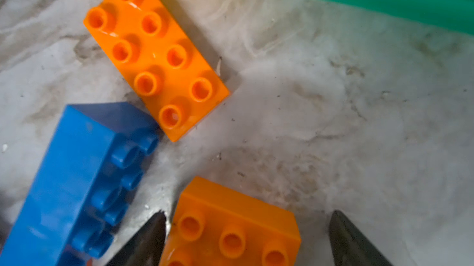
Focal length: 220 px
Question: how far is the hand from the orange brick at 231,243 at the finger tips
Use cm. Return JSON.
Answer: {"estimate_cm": 1.8}

